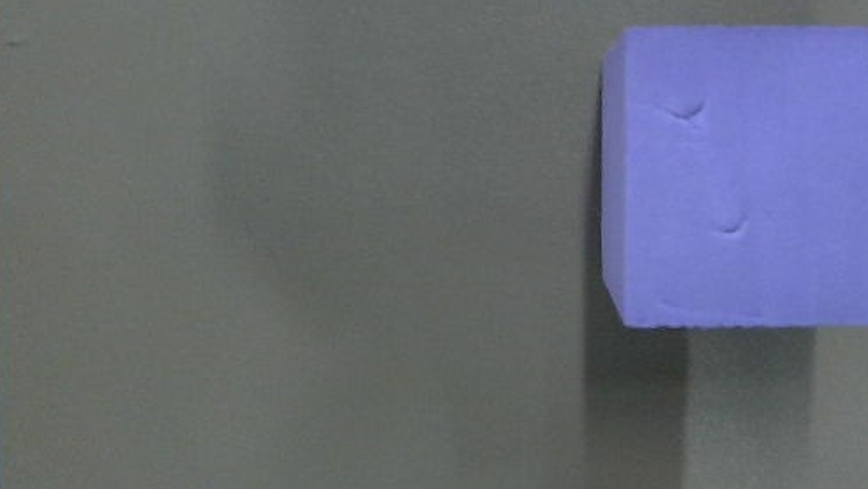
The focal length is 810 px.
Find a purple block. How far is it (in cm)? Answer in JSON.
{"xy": [766, 188], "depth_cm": 16.4}
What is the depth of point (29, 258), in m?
0.22
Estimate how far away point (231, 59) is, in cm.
22.1
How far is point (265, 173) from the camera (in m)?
0.22
